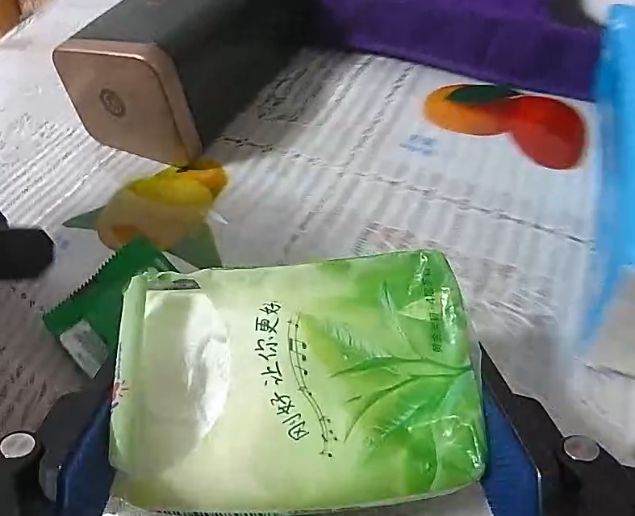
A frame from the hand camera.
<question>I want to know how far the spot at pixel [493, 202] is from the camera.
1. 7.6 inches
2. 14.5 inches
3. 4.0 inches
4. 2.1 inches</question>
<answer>1</answer>
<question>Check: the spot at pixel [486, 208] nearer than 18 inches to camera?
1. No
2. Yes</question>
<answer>2</answer>
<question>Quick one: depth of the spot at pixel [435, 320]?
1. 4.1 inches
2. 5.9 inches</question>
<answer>1</answer>
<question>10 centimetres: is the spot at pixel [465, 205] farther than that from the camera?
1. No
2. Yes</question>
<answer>2</answer>
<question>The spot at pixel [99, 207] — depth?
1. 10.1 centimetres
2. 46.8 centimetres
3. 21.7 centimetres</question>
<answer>3</answer>
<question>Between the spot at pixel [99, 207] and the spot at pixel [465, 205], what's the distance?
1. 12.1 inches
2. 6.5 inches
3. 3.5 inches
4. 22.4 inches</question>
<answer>2</answer>
